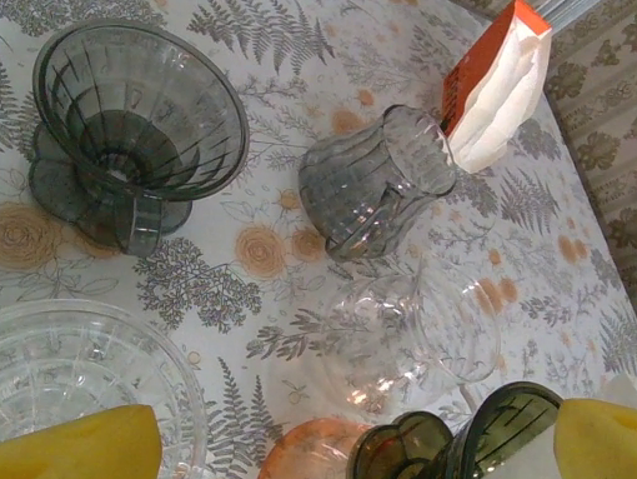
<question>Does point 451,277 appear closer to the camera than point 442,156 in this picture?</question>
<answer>No.</answer>
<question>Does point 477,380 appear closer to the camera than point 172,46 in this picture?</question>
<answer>No.</answer>
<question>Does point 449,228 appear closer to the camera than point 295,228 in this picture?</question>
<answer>No.</answer>
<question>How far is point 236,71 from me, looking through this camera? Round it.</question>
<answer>Around 0.41 m.</answer>
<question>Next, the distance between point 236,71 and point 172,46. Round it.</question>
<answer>Around 0.14 m.</answer>
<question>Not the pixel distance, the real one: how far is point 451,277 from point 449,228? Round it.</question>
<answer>Around 0.06 m.</answer>
